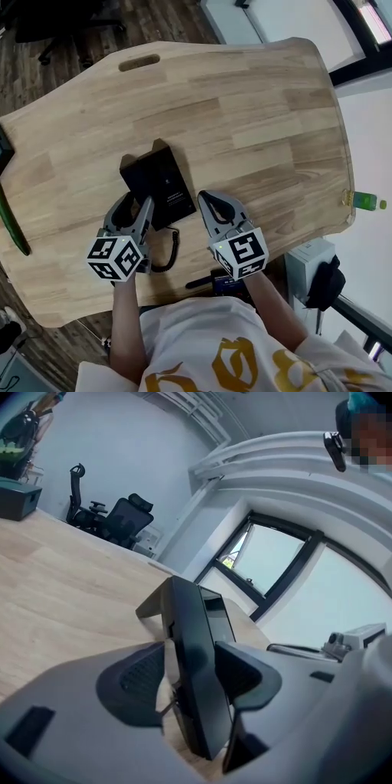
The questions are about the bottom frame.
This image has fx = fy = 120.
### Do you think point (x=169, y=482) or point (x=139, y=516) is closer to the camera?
Of the two, point (x=169, y=482) and point (x=139, y=516), the one nearest the camera is point (x=139, y=516).

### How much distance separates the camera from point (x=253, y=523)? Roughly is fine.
From where the picture was taken, point (x=253, y=523) is about 1.3 m away.

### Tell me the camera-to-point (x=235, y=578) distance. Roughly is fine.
Measured from the camera, point (x=235, y=578) is 1.2 m away.

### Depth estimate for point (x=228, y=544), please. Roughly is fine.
Point (x=228, y=544) appears at a camera distance of 1.4 m.

